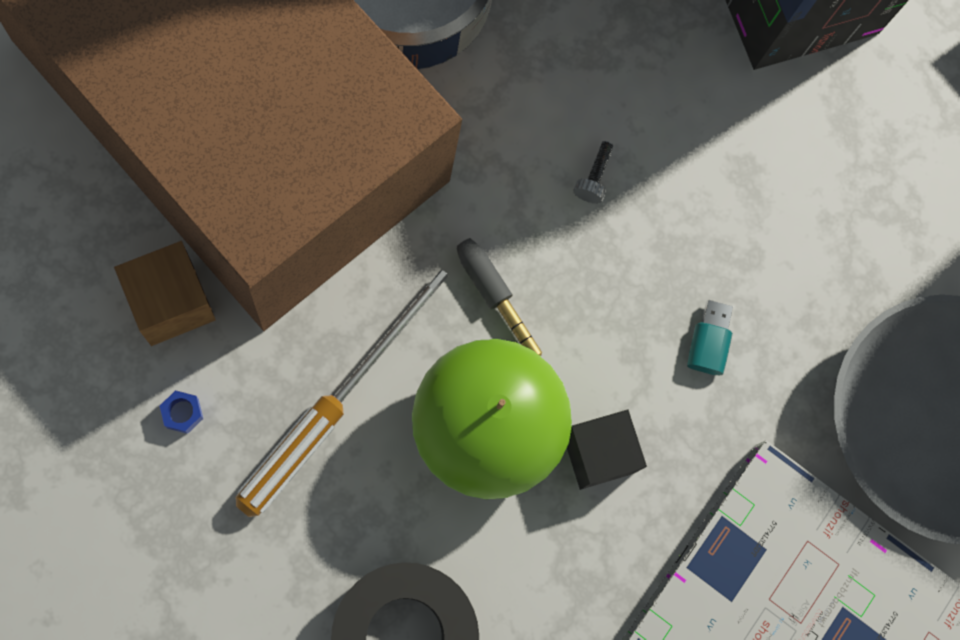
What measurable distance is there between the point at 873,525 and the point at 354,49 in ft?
0.990

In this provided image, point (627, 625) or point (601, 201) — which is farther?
point (601, 201)

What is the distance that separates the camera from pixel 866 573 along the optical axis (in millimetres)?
540

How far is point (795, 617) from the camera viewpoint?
53.3 cm

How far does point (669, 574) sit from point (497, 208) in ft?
0.599

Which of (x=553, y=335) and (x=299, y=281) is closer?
(x=299, y=281)

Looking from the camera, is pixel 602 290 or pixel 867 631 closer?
pixel 867 631

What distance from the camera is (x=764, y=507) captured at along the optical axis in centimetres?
54.3

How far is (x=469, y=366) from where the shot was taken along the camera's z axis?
0.503 metres

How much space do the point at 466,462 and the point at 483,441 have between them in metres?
0.012

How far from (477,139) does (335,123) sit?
103 millimetres

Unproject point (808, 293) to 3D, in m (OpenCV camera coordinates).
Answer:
(0.154, -0.012, 0.584)

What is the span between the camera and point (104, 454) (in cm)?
53.7

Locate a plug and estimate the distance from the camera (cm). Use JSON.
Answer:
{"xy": [711, 339], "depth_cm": 56.4}

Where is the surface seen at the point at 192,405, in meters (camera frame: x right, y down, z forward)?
(-0.124, 0.037, 0.537)

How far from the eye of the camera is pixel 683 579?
1.746ft

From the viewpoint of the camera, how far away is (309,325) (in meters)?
0.559

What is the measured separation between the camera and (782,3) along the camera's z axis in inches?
21.97
